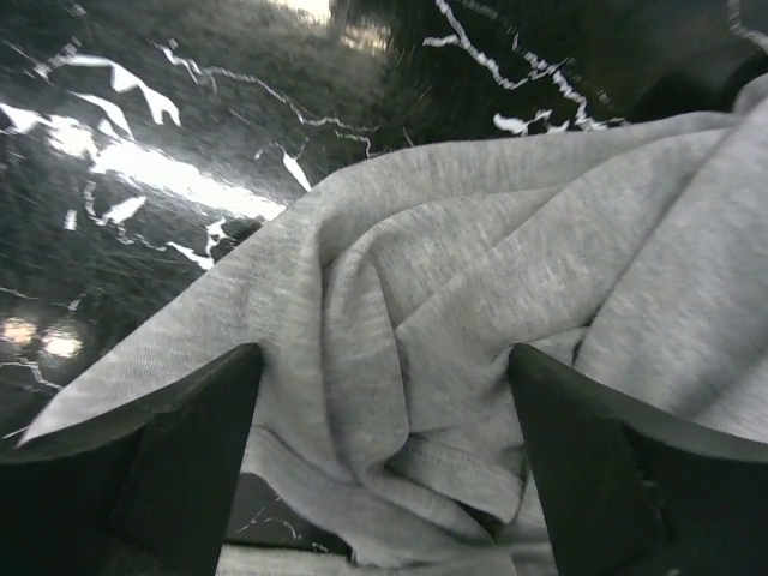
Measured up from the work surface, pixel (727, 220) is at 3.4cm.
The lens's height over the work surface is 15.4cm.
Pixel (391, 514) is 3.1cm above the work surface.
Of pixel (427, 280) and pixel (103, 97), pixel (103, 97) is lower.
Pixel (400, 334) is 2.7cm above the work surface.
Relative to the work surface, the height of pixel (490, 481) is 2.5cm.
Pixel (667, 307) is 3.1cm above the work surface.
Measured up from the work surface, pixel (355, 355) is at 3.0cm.
